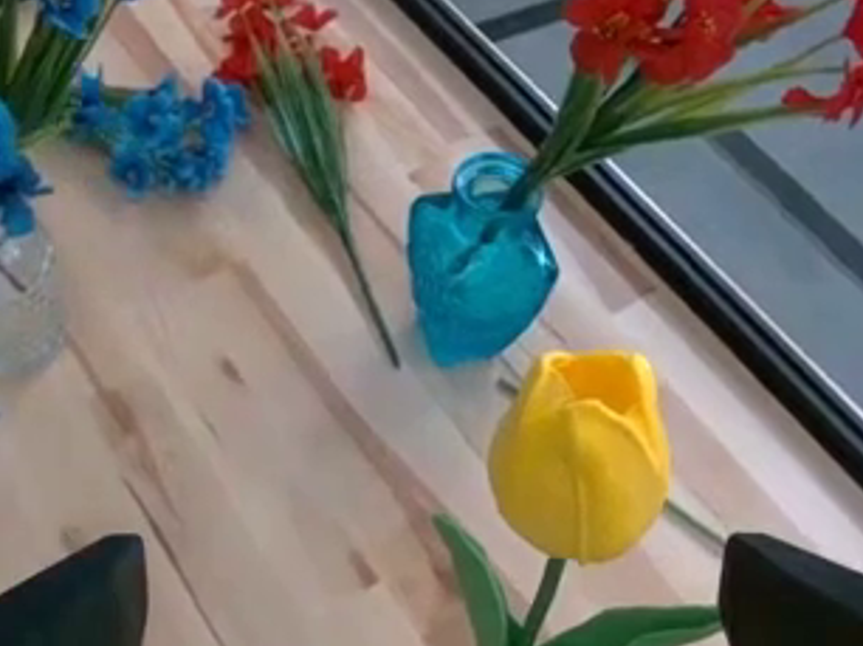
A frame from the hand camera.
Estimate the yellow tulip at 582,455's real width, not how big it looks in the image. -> Approx. 3.4 centimeters
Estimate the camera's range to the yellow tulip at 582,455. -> Approx. 16.1 centimeters
